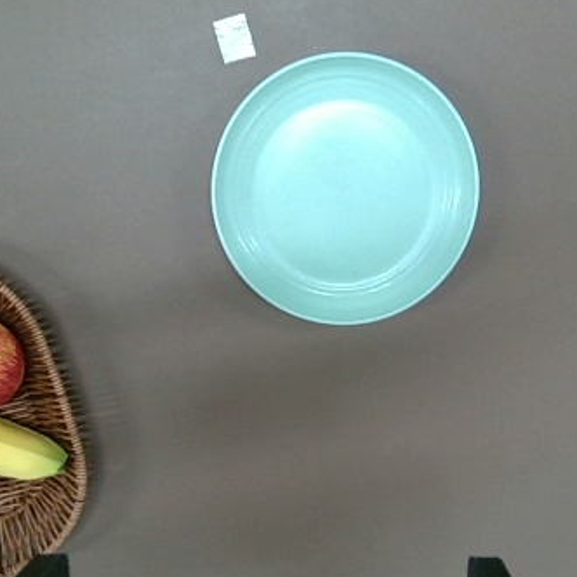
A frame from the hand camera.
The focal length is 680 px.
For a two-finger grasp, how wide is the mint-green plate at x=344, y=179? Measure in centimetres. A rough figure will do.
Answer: Approximately 20 centimetres.
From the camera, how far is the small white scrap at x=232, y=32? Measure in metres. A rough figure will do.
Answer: The depth is 0.48 metres.
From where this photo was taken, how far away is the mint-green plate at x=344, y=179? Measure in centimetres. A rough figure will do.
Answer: Maybe 51 centimetres.
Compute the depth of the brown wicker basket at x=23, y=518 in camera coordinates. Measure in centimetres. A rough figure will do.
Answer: It's about 56 centimetres away.
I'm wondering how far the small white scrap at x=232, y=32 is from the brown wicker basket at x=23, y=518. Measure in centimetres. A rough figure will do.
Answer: Just about 42 centimetres.
